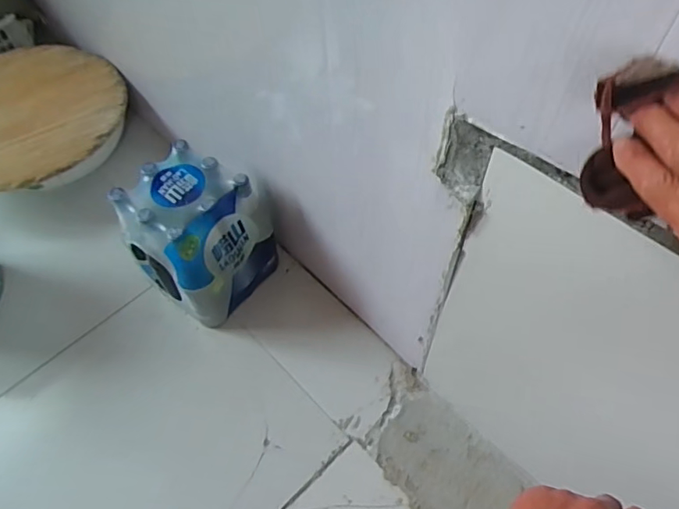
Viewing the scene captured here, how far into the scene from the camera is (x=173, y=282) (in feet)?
3.02

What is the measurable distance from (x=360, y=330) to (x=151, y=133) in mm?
735

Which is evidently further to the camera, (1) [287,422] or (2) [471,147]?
(1) [287,422]

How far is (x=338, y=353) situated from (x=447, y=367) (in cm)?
20.3

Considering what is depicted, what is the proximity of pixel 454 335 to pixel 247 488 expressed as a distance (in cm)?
44.0

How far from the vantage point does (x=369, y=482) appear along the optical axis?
85.5cm

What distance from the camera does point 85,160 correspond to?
3.582ft

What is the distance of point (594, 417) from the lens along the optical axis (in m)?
0.90

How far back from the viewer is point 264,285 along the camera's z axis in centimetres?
104.4

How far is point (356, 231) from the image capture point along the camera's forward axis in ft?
3.41

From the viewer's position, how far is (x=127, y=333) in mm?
1043

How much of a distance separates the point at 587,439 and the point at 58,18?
155.5cm

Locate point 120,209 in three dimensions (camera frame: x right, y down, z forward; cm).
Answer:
(-35.9, -7.4, 85.3)

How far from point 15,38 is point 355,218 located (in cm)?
95.2

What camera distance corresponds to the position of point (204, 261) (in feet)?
2.86

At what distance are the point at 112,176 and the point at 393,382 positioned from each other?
789mm

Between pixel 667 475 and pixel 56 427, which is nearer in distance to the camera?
pixel 667 475

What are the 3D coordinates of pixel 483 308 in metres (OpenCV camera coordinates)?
(0.261, 0.098, 0.944)

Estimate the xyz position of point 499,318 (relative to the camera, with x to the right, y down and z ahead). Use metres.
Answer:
(0.290, 0.117, 0.946)

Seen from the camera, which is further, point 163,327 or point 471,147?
point 163,327

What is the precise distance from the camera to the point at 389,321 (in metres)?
0.97

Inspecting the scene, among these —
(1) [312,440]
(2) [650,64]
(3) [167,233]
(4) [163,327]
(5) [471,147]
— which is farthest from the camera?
(4) [163,327]

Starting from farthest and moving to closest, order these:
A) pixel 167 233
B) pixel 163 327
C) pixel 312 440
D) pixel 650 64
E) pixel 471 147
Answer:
1. pixel 163 327
2. pixel 312 440
3. pixel 167 233
4. pixel 471 147
5. pixel 650 64
